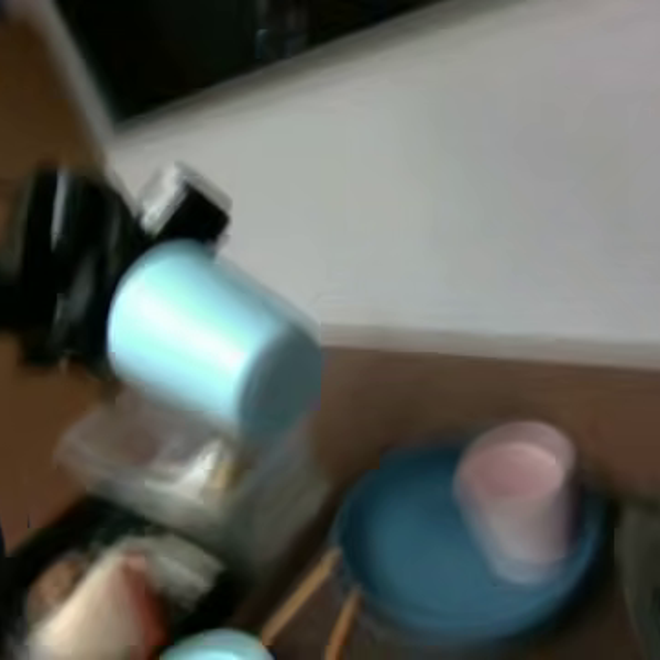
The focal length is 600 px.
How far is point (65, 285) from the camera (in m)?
0.347
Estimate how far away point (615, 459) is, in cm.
50.6
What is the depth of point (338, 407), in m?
0.724
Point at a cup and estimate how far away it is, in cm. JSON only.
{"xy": [213, 347], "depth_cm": 26.8}
